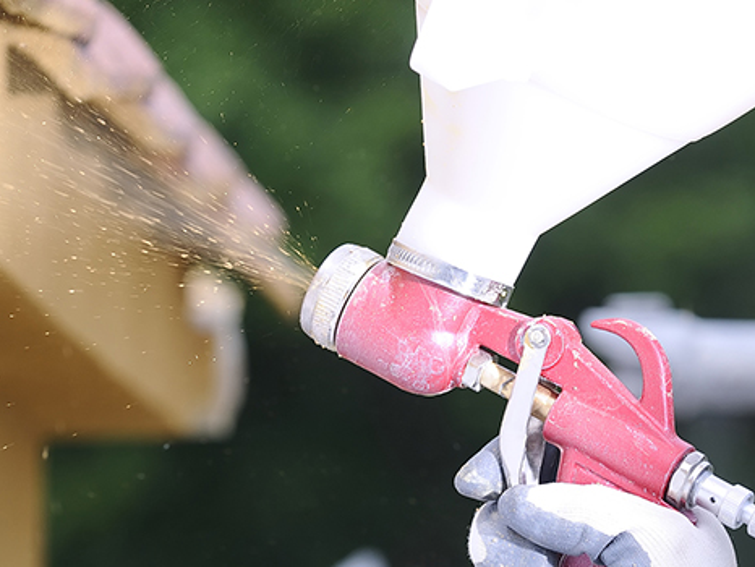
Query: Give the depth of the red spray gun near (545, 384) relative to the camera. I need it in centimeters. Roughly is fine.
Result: Depth: 75 centimeters.
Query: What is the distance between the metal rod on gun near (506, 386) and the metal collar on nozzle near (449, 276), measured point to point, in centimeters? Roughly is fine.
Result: approx 6 centimeters
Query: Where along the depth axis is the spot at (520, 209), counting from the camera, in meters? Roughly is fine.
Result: Around 0.73 meters.
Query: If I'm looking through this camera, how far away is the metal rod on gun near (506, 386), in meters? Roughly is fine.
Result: It's roughly 0.75 meters from the lens.
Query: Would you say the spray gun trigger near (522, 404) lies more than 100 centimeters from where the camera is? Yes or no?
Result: No
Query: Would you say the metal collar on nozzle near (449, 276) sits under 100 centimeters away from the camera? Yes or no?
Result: Yes
